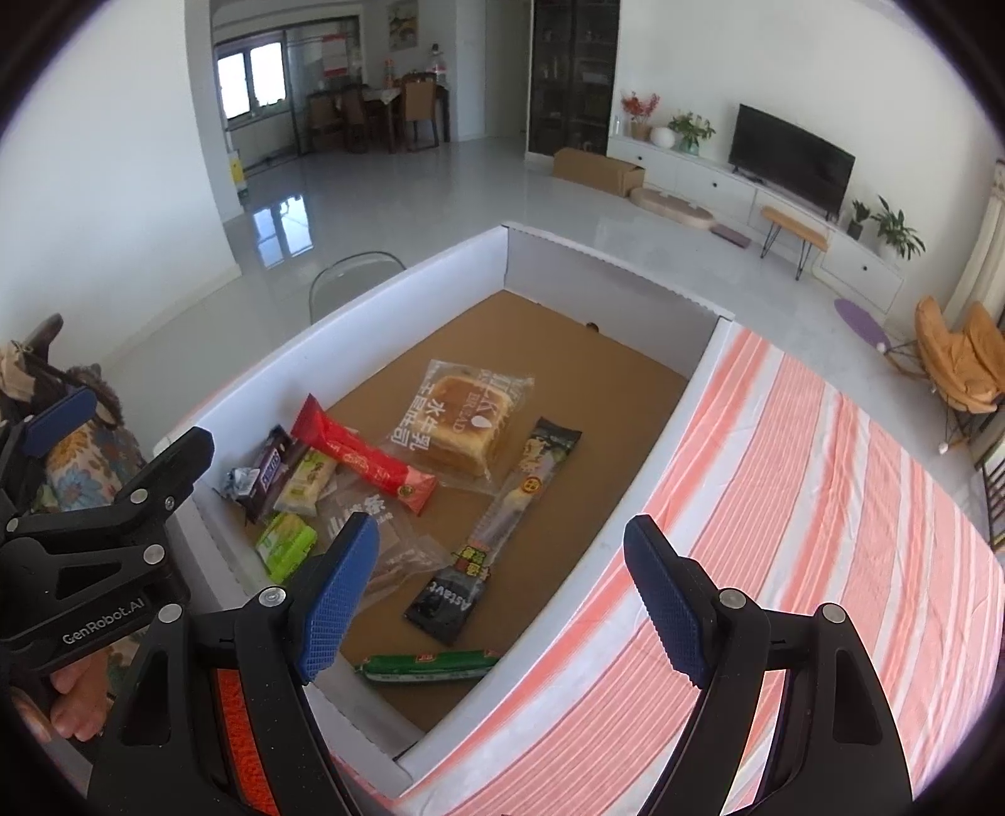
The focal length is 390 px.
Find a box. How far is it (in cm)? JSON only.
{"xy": [615, 177], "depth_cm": 216.2}
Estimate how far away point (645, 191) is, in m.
2.222
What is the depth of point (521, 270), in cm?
47.2
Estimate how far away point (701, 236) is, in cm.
193.1
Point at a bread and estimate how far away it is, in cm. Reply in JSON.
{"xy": [469, 412], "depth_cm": 31.1}
